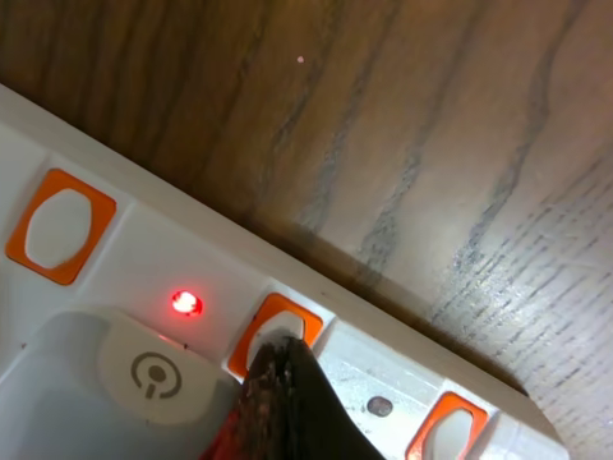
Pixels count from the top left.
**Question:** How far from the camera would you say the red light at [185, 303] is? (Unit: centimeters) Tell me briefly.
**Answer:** Somewhere near 9.0 cm.

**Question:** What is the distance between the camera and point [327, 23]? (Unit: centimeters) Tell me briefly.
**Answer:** Roughly 8.9 cm from the viewpoint.

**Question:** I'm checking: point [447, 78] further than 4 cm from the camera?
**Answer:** yes

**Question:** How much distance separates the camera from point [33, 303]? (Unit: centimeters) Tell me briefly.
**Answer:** The camera is 8.3 cm from point [33, 303].

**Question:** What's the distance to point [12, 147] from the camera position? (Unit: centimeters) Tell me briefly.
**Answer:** 7.6 cm or so.

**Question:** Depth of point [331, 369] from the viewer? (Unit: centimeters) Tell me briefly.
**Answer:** Somewhere near 9.9 cm.

